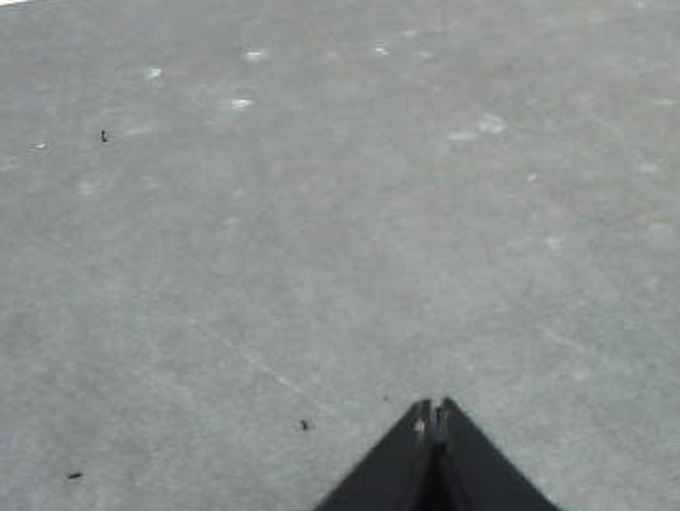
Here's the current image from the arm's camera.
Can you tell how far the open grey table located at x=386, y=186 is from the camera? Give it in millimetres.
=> 389 millimeters
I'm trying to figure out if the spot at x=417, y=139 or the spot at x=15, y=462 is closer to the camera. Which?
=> The spot at x=15, y=462
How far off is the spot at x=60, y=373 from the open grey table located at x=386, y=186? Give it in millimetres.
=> 162 millimeters
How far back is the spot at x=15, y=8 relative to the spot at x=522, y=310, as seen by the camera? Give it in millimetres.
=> 376 millimeters
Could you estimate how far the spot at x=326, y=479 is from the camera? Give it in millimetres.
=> 254 millimeters
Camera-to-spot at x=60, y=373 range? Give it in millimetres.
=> 313 millimeters
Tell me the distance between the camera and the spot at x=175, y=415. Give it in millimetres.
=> 287 millimeters
